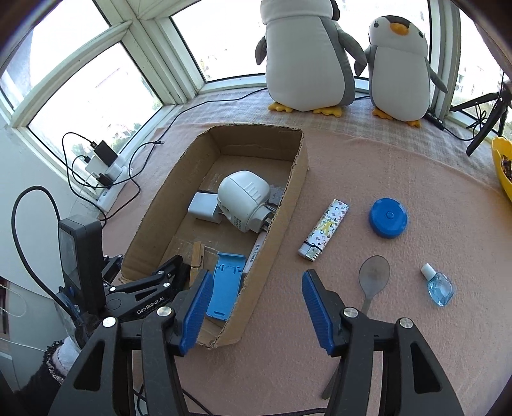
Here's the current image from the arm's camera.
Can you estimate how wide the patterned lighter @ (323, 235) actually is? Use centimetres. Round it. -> 2 cm
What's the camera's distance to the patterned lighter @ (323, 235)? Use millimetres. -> 211 mm
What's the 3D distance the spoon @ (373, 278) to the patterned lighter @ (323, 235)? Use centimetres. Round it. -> 7 cm
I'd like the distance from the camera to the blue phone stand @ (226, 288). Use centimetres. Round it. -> 21 cm
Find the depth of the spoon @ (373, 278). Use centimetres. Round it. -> 17 cm
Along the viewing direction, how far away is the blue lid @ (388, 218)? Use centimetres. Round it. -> 19 cm
